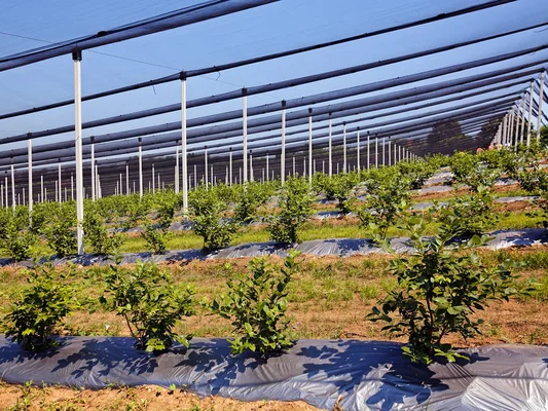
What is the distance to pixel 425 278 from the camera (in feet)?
8.76

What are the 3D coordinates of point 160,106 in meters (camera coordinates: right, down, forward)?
(-3.51, -3.07, 13.00)

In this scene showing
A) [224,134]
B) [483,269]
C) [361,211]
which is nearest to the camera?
[483,269]

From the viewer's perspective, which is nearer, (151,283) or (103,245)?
(151,283)

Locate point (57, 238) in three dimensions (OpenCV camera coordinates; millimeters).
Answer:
(-5075, 781, 9739)

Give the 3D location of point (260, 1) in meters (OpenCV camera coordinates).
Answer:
(-0.21, -3.11, 6.44)

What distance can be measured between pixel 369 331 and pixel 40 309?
3096 millimetres

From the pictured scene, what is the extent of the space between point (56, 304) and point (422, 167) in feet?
39.7

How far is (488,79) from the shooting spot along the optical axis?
14.5 m

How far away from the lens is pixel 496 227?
7597mm

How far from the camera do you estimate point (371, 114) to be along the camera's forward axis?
1900 centimetres

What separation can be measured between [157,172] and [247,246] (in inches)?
1228

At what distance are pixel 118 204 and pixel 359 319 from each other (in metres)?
15.8

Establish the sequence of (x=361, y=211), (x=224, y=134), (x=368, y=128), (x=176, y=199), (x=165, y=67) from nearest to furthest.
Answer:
(x=361, y=211)
(x=165, y=67)
(x=176, y=199)
(x=224, y=134)
(x=368, y=128)

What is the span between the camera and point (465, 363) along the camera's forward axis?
116 inches

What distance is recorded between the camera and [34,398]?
11.4ft

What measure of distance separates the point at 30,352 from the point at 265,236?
613 cm

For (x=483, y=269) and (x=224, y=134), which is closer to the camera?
(x=483, y=269)

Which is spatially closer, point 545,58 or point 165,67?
point 165,67

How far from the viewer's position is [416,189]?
13.7 meters

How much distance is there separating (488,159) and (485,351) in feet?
36.1

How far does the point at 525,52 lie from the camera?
11.5 meters

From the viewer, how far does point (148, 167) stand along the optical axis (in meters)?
34.7
